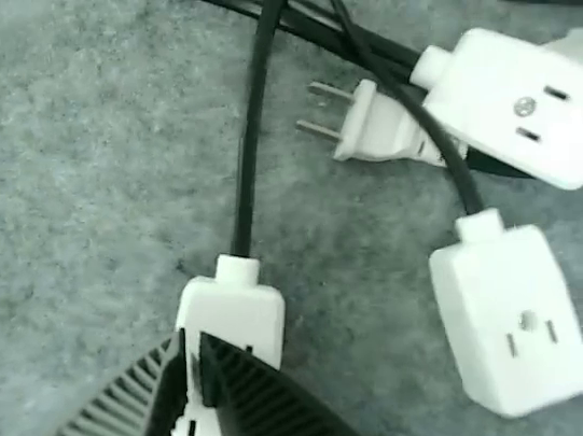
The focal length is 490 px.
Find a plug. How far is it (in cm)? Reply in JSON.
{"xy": [510, 320], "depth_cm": 13.8}
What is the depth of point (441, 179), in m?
0.162
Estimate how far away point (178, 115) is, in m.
0.161
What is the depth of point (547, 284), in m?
0.137
